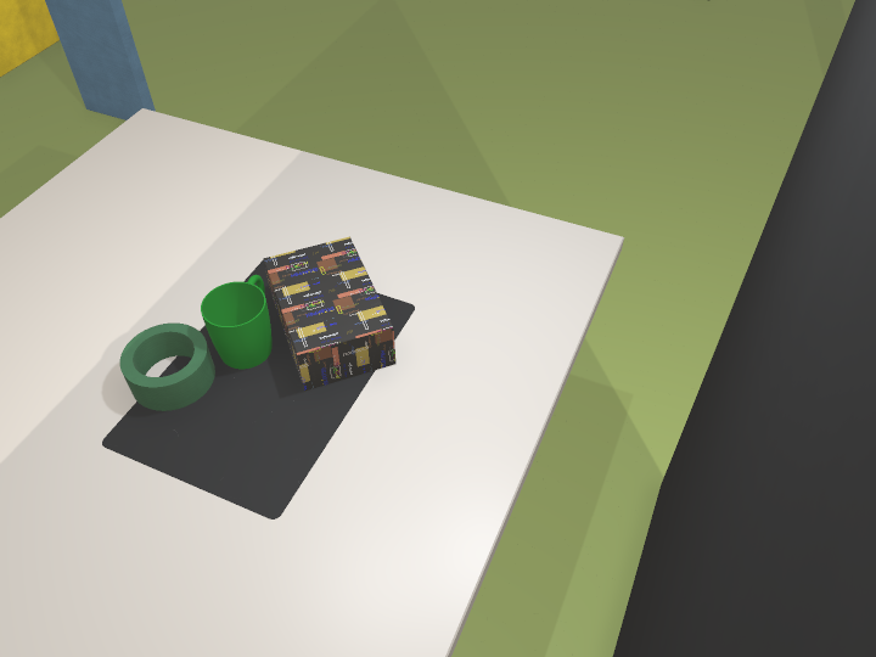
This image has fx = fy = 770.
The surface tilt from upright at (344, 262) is 90 deg.
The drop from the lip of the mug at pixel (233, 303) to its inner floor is 3.3 inches.
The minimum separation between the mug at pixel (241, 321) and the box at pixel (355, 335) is 0.3 inches.
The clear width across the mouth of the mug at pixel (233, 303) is 3.1 inches.
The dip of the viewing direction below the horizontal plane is 47 deg.
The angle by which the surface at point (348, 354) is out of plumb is 0 deg.
